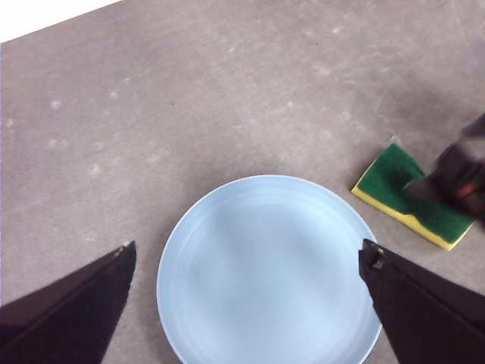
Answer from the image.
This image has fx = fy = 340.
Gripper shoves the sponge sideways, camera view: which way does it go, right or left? Right.
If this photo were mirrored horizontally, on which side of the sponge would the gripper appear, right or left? Right.
